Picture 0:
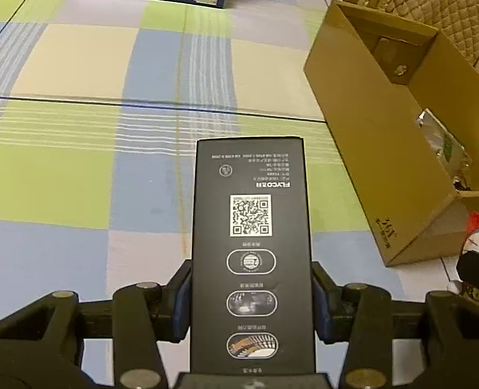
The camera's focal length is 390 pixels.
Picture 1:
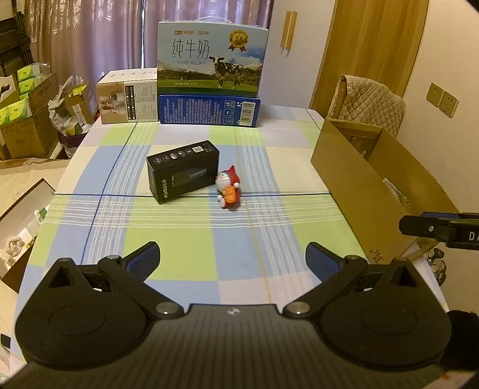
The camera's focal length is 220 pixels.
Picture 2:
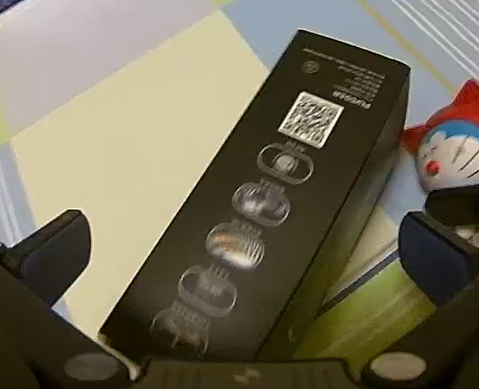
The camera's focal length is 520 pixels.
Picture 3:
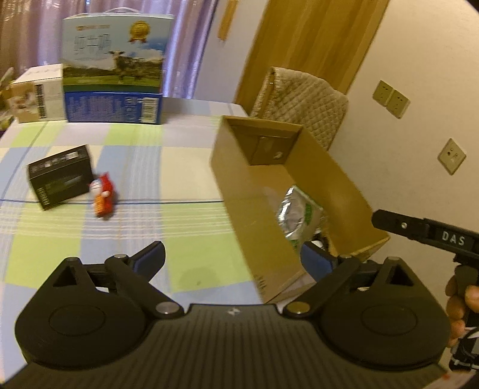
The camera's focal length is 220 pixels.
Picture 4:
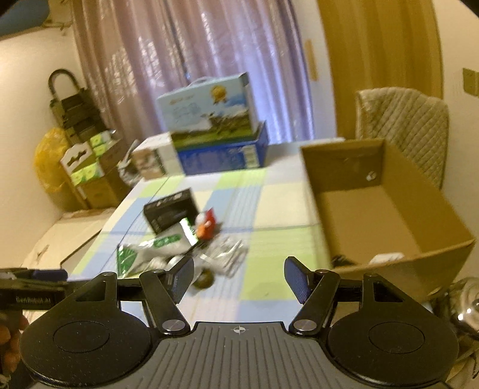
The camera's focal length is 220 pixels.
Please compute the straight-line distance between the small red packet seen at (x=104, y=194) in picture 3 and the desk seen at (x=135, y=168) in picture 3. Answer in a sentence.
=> I'd say 12.8 centimeters.
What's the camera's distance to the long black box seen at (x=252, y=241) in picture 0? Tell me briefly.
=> Somewhere near 13.5 centimeters.
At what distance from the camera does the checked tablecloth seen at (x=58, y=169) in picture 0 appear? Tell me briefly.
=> About 36.8 centimeters from the camera.
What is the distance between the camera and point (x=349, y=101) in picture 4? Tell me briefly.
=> 67.2 centimeters or so.
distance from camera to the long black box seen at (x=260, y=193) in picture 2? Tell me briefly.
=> About 15.8 centimeters from the camera.
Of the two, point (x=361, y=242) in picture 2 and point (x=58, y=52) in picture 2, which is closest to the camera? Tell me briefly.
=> Point (x=361, y=242) in picture 2, it seems.
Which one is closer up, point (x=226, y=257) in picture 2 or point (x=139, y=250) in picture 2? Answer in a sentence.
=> It's point (x=226, y=257) in picture 2.
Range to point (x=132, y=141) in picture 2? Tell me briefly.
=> 26.8 centimeters or so.
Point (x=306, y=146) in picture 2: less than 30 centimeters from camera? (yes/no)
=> Yes
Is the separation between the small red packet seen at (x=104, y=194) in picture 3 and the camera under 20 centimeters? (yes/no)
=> No
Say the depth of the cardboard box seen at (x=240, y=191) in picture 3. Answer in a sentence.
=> I'd estimate 37.2 centimeters.
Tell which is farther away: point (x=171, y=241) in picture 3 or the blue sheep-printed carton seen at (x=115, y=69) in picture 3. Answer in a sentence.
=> The blue sheep-printed carton seen at (x=115, y=69) in picture 3 is farther.
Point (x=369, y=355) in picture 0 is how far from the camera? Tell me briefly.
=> Close to 6.9 centimeters.
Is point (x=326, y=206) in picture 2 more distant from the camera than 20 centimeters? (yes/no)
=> No
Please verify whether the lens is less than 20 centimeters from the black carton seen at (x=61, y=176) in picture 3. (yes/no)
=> No
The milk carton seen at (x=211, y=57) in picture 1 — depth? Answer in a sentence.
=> Its depth is about 48.9 centimeters.
